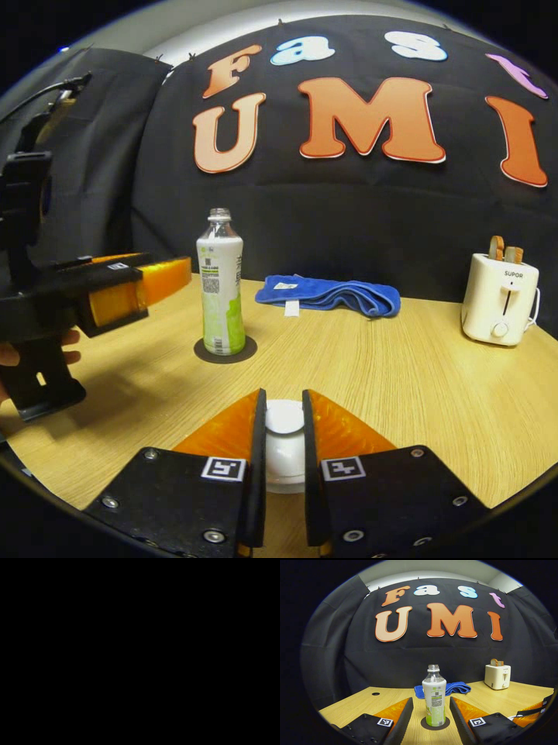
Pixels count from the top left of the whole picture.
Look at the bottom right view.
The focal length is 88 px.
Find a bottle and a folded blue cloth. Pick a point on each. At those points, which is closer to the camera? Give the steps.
Bottle: pixel (434, 696), depth ≈ 16.7 cm
Folded blue cloth: pixel (457, 688), depth ≈ 45.3 cm
Comparison: 16.7 < 45.3
Closer to the camera: bottle
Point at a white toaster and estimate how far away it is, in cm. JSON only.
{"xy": [497, 676], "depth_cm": 39.8}
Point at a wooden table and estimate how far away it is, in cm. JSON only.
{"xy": [497, 697], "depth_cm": 31.2}
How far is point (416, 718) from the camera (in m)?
0.250
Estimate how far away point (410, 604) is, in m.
0.540
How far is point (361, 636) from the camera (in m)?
0.531
